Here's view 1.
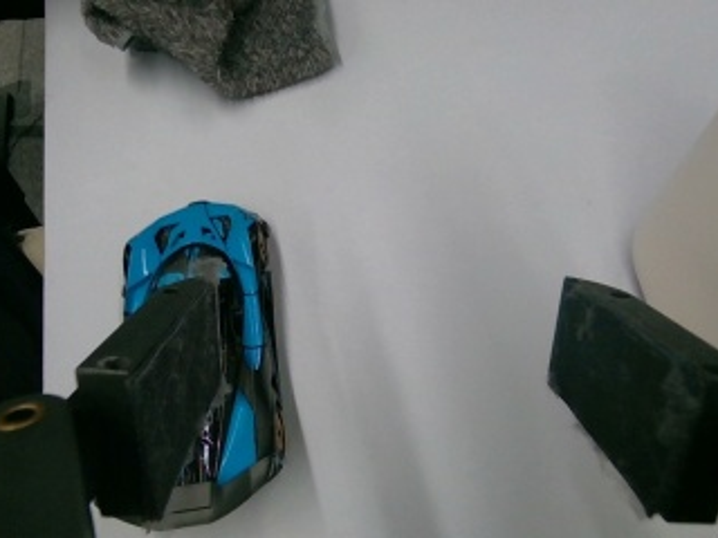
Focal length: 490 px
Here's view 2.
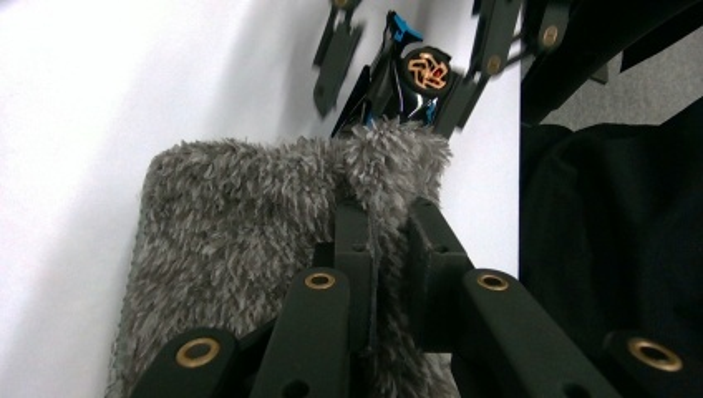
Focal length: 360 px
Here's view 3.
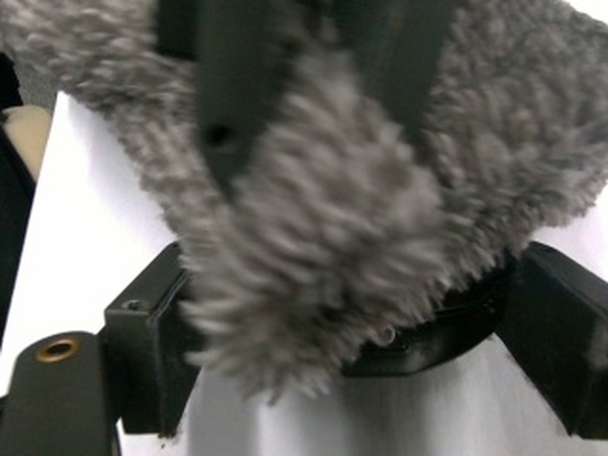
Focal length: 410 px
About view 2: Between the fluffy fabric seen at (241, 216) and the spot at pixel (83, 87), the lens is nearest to the fluffy fabric seen at (241, 216).
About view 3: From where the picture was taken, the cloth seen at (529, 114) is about 0.06 metres away.
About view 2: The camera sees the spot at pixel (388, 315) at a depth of 0.09 metres.
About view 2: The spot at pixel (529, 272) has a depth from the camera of 0.28 metres.
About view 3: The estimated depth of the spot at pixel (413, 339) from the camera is 0.09 metres.
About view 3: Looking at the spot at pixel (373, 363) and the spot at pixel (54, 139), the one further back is the spot at pixel (54, 139).
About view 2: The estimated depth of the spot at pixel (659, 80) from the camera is 1.29 metres.
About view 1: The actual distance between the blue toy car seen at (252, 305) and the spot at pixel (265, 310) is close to 0.01 metres.
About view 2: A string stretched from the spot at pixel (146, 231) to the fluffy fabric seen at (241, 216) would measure 0.04 metres.
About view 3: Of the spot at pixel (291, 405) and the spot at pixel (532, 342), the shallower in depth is the spot at pixel (532, 342).
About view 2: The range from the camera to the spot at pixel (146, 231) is 0.13 metres.
